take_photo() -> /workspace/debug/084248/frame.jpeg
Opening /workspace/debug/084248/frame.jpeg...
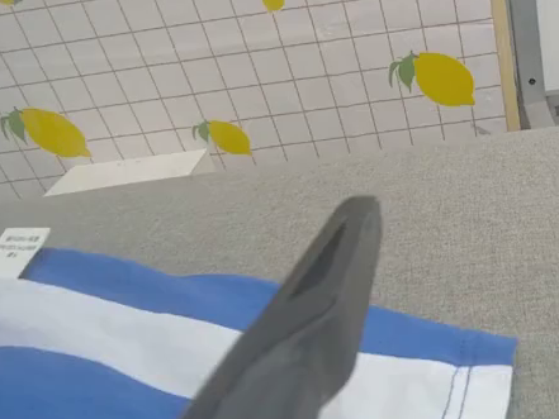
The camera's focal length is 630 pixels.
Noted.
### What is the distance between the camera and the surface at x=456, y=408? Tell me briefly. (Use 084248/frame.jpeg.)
About 210 mm.

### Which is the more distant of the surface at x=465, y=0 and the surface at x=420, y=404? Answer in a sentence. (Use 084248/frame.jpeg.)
The surface at x=465, y=0 sits farther back.

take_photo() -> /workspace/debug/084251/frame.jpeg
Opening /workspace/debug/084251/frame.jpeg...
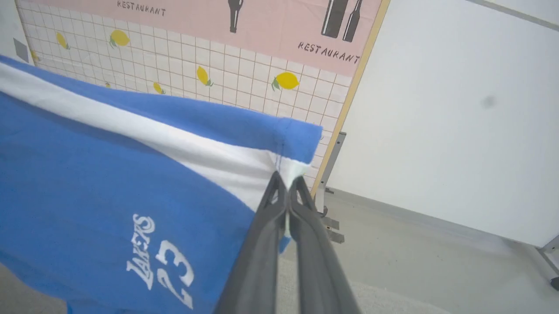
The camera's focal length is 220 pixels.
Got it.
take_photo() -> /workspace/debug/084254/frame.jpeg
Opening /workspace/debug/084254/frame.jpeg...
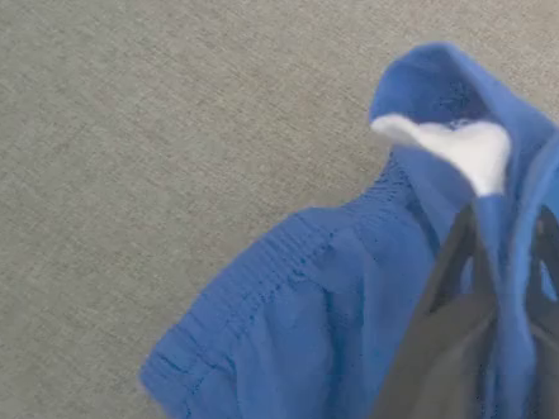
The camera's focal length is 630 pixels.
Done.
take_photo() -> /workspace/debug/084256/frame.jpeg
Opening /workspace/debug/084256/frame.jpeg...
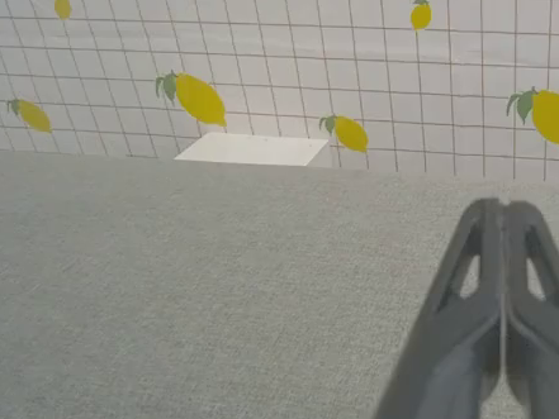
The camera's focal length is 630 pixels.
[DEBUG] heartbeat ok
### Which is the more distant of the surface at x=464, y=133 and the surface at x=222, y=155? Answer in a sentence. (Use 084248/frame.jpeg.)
My answer is the surface at x=222, y=155.

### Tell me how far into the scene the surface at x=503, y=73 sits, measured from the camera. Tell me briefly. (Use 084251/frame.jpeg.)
Roughly 647 mm.

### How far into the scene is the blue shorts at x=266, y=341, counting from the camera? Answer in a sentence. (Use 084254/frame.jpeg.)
The camera is 171 mm from the blue shorts at x=266, y=341.

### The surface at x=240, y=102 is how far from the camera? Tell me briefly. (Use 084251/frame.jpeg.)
Somewhere near 733 mm.

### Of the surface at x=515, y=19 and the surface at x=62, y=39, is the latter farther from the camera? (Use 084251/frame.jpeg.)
Yes.

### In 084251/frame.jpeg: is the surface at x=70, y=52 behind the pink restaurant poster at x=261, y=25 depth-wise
Yes.

